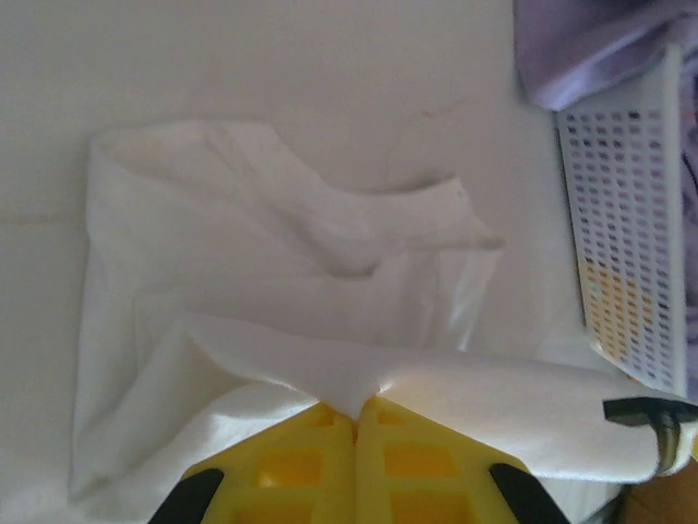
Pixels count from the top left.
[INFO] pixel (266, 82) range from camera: 0.226 m
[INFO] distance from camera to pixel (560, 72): 0.308 m
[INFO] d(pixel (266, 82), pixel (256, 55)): 0.014 m
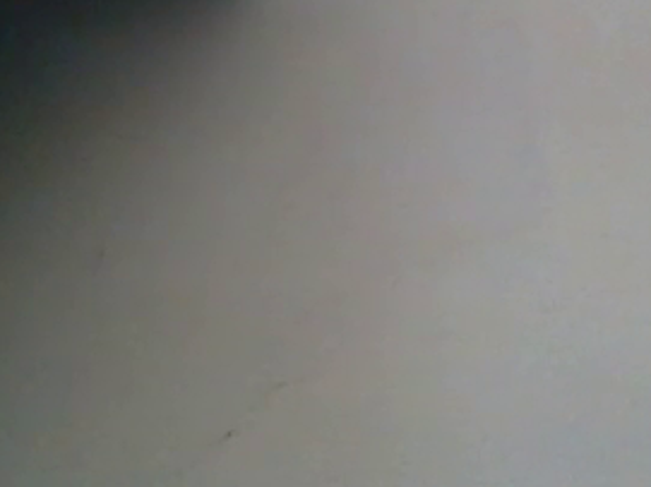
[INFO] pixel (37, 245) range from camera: 0.215 m
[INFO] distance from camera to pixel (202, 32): 0.241 m
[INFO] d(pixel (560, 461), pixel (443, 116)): 0.081 m
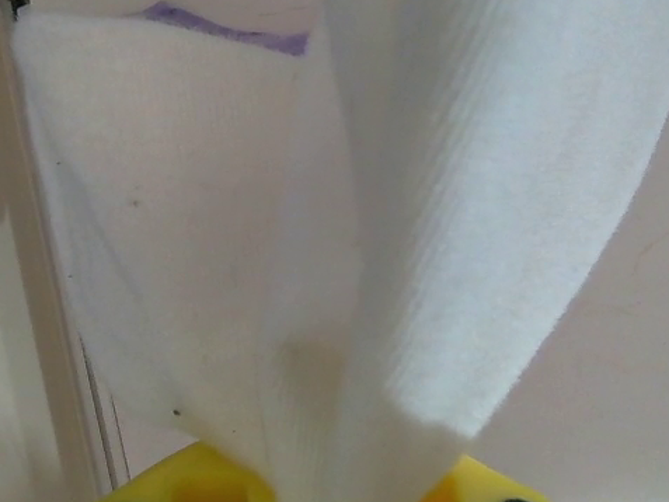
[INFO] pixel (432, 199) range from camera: 0.065 m
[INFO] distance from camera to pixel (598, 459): 0.334 m
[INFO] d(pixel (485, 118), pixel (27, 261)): 0.436 m
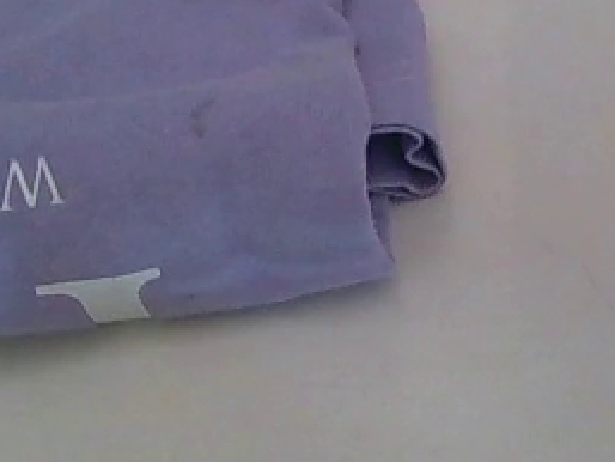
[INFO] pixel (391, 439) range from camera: 0.166 m
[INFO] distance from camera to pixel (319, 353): 0.180 m
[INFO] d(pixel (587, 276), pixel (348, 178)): 0.051 m
